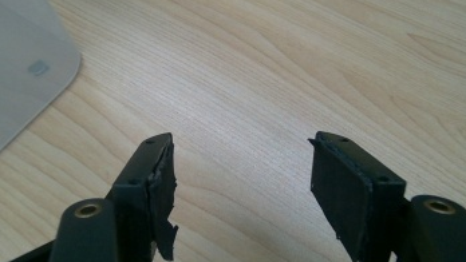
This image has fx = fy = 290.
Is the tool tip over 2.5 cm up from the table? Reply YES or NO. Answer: YES
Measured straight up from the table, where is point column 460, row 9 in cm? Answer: 0.0
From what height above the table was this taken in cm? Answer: 15.1
